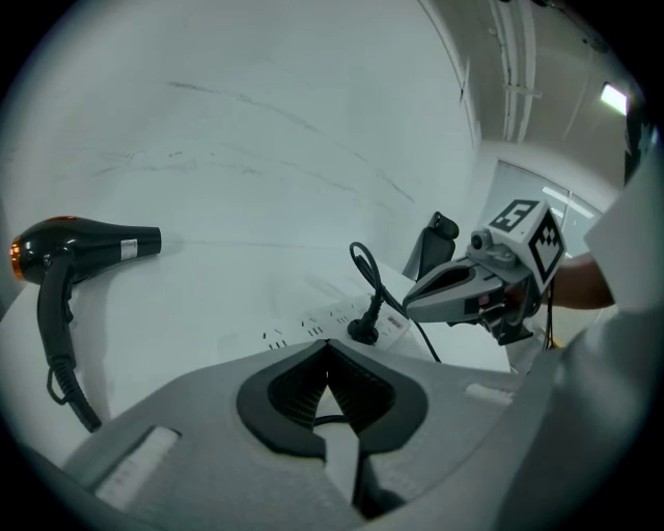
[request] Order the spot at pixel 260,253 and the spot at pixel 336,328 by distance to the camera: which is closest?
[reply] The spot at pixel 336,328 sits closer.
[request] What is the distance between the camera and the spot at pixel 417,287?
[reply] 17.7 centimeters, roughly.
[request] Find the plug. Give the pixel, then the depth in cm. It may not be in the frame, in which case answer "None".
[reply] 363,331, 15.3 centimeters
